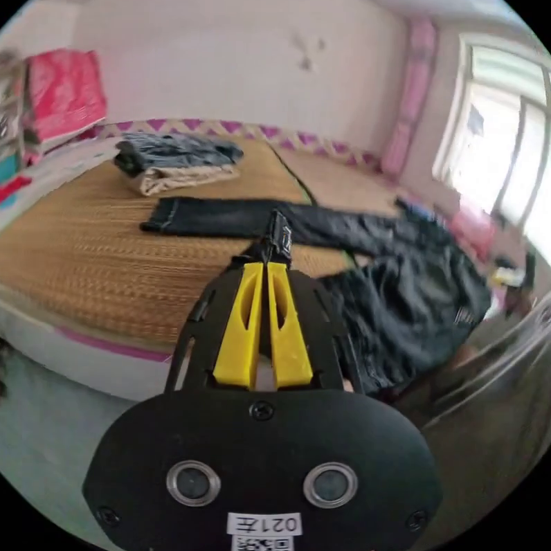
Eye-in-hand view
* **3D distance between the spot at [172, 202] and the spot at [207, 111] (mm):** 2149
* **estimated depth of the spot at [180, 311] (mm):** 289
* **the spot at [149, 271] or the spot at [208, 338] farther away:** spot at [149, 271]
